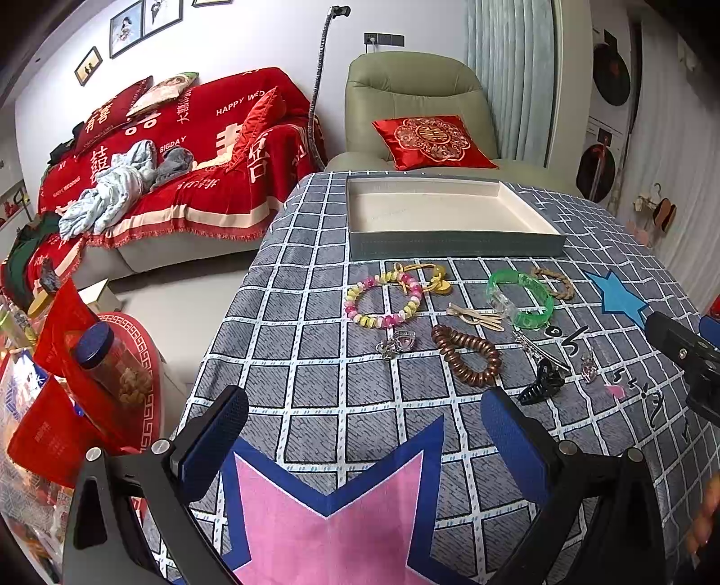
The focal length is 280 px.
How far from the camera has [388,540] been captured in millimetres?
115

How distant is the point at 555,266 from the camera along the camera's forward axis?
0.30m

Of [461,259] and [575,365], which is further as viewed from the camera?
[461,259]

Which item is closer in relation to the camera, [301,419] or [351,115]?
[301,419]

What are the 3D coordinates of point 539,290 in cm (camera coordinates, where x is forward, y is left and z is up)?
(25.7, -19.1, 1.8)

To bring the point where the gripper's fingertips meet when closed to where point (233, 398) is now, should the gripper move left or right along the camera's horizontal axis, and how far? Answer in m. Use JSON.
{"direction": "left", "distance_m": 0.049}

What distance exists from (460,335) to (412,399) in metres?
0.07

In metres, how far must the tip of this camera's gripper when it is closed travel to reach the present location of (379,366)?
0.08

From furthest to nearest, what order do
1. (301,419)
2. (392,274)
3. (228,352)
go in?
(392,274) > (228,352) > (301,419)

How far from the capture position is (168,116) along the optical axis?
40.42 inches

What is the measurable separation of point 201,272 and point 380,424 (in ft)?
4.51

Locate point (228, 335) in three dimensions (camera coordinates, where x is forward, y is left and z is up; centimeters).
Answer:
(22.4, 11.9, -2.4)

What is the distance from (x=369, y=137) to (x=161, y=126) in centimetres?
125.5

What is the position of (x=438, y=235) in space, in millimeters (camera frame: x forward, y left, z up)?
(284, -80, 78)

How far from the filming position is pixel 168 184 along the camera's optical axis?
966 mm

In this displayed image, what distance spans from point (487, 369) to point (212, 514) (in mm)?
217

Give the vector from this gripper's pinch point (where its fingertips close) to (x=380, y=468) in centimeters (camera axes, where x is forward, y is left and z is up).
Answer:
(1.8, -1.0, -6.3)

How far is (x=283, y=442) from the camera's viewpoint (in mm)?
162

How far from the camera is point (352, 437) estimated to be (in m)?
0.17

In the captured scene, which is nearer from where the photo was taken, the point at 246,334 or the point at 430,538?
the point at 430,538

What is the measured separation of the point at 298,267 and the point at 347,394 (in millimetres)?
165

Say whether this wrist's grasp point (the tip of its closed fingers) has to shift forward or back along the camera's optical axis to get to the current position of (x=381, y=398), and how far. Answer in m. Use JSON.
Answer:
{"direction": "forward", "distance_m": 0.054}

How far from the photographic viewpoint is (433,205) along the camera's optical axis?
40.5cm

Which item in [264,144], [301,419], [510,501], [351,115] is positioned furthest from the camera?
[351,115]

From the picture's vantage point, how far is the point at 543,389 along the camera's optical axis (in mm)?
167

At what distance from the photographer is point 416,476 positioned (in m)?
0.14

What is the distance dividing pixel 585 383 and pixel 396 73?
4.780 ft
